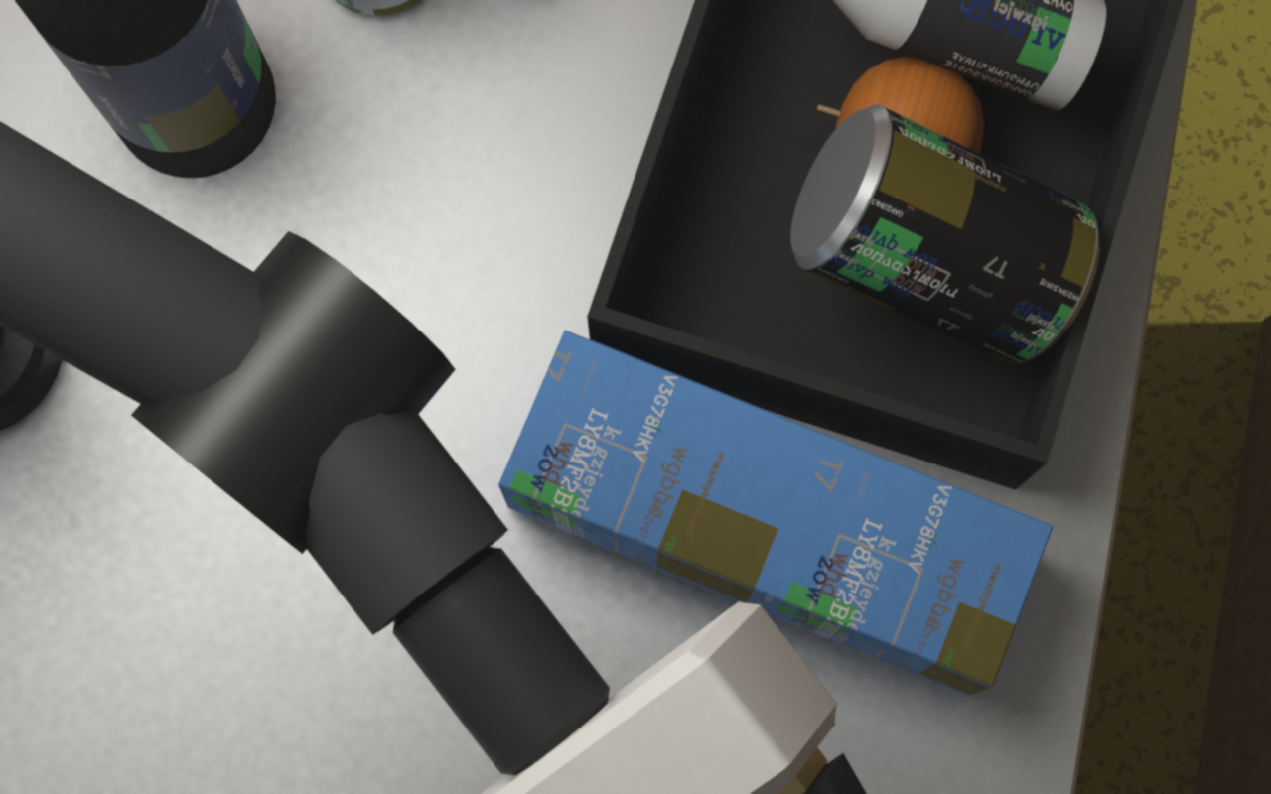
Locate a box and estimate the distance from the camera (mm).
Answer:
[775, 515], 883 mm

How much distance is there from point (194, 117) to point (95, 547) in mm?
197

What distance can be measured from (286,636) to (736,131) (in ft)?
1.005

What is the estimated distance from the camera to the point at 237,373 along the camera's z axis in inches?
23.46

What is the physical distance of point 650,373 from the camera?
35.22 inches

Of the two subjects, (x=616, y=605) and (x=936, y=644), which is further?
(x=616, y=605)

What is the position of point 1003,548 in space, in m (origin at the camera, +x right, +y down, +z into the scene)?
(0.151, 0.062, 0.880)

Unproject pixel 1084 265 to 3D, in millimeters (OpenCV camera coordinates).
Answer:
(184, -54, 875)

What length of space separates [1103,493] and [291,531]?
466 mm

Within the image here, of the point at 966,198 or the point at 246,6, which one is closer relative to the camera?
the point at 966,198

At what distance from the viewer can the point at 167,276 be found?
0.592m

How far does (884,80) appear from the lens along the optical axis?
3.032 ft

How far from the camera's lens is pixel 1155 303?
1.935 meters

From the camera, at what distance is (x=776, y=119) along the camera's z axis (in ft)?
3.234

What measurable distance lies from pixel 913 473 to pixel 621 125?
0.224 meters

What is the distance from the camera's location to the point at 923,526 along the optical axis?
0.882 m

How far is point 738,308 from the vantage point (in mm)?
968

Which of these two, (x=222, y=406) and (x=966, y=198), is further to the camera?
(x=966, y=198)
